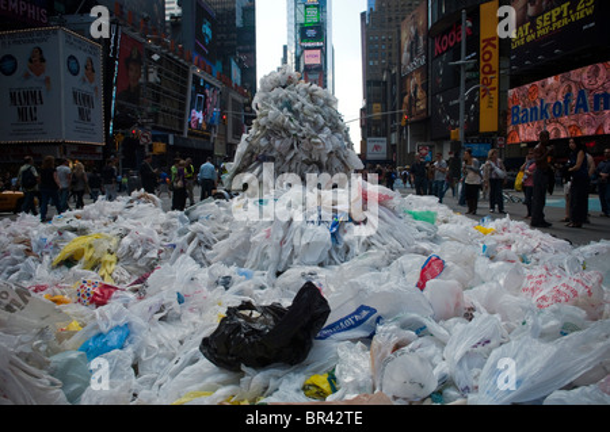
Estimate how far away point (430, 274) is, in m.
2.891
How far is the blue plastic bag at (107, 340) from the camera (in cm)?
239.3
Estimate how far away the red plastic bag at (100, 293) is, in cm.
323.0
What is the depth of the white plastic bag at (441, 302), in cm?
243.6
